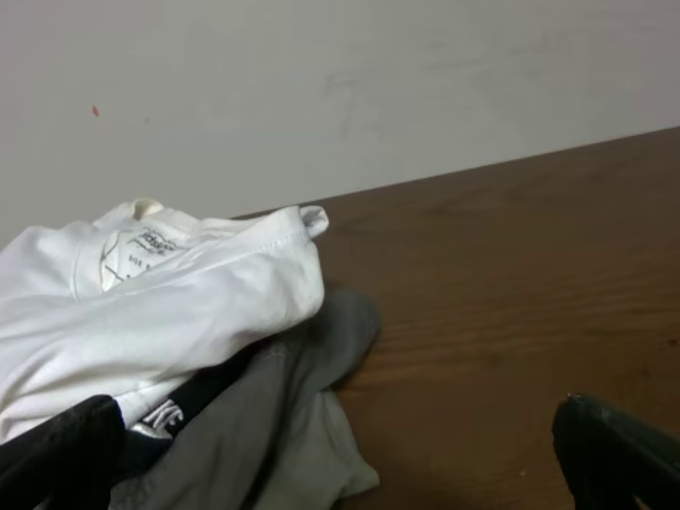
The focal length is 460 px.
Name the horizontal side of the white garment at column 68, row 330, as seen in the picture, where the gripper is.
A. left
B. right
Answer: B
To bring the grey fabric at column 323, row 473 over to the white garment at column 68, row 330, does the robot need to move it down or up in the image?
A. up
B. down
Answer: A
Someone wants to drag the grey fabric at column 323, row 473 to the white garment at column 68, row 330. Do they drag it right or left in the picture?
A. right
B. left
Answer: B
